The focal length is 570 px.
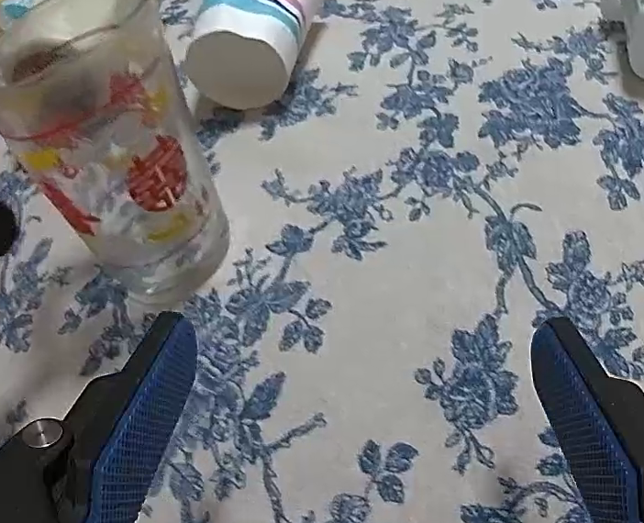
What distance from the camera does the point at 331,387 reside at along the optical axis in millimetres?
173

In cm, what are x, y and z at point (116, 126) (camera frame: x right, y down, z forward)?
(-5.8, -3.6, 14.6)

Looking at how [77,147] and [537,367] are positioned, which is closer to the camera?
[537,367]

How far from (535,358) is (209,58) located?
0.652 feet

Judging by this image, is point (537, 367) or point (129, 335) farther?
point (129, 335)

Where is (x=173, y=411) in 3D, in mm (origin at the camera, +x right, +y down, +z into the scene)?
(-29, 30, 107)

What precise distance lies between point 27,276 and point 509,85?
0.24 meters

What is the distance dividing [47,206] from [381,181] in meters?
0.17

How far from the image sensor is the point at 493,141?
221 millimetres

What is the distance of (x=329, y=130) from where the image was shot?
24.8cm

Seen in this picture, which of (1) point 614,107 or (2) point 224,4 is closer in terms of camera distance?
(1) point 614,107

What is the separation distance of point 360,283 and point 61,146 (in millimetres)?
107

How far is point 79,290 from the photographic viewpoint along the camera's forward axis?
0.721 feet

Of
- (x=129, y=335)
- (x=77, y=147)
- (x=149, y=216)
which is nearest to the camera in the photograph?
(x=77, y=147)

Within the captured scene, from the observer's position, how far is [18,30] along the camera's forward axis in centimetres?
15.8

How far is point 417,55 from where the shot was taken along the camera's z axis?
0.27 metres

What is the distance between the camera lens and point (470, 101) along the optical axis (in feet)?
0.79

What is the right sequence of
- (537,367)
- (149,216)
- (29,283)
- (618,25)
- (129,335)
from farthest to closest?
1. (618,25)
2. (29,283)
3. (129,335)
4. (149,216)
5. (537,367)

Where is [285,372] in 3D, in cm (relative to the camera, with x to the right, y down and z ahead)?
(-1.2, 3.6, 17.9)

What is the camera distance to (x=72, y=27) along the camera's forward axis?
0.527 feet

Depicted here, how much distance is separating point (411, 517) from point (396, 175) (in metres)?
0.13

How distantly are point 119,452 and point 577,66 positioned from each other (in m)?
0.25

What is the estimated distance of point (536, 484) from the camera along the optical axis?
5.49 inches
